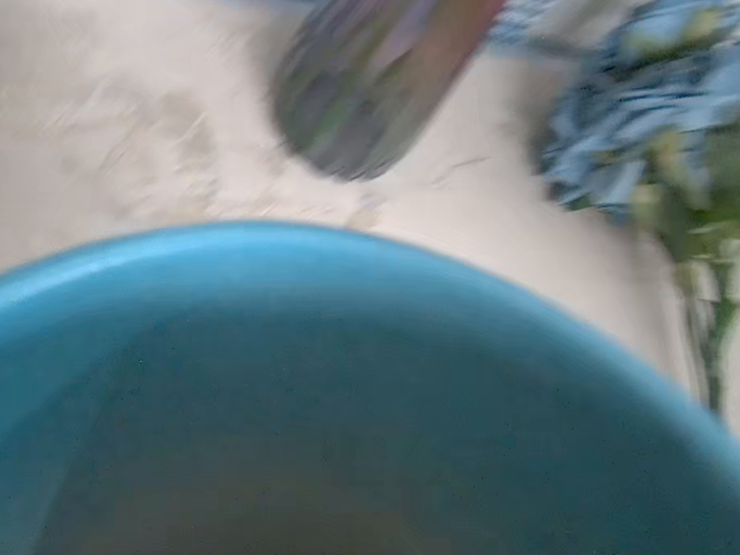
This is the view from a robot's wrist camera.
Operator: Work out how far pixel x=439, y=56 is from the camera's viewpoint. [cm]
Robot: 31.7 cm
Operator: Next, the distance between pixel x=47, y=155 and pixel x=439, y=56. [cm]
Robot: 22.0 cm
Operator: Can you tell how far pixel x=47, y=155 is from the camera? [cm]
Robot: 28.0 cm
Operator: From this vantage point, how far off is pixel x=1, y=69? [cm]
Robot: 28.2 cm
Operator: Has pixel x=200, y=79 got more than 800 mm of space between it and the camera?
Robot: no
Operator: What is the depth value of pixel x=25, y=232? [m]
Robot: 0.260 m
